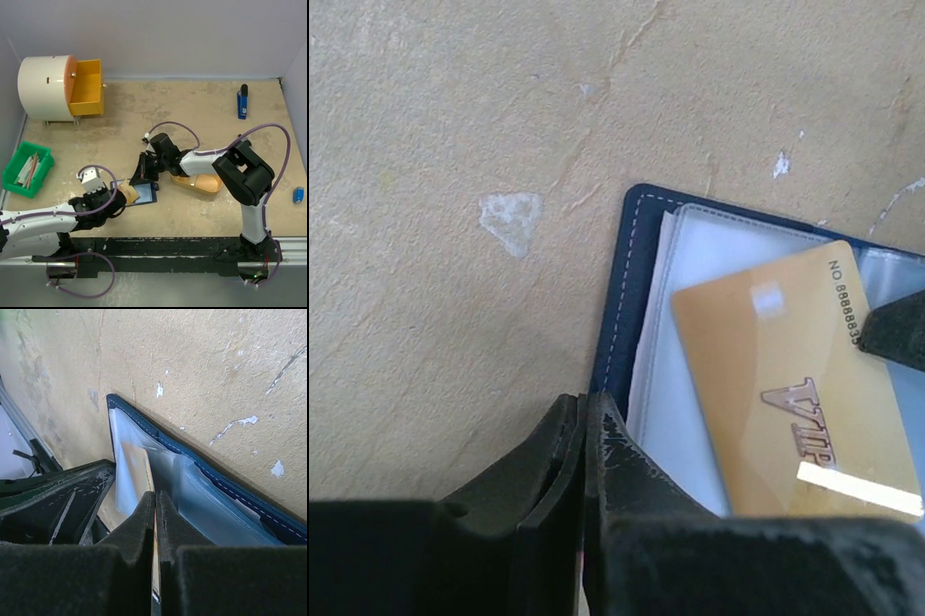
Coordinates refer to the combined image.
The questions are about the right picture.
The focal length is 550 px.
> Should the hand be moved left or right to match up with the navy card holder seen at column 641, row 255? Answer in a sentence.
Relative to my fingers, the navy card holder seen at column 641, row 255 is on my right.
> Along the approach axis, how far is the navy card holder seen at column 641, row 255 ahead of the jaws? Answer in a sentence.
In the gripper's forward direction, the gap from the tips to the navy card holder seen at column 641, row 255 measures 3.6 cm.
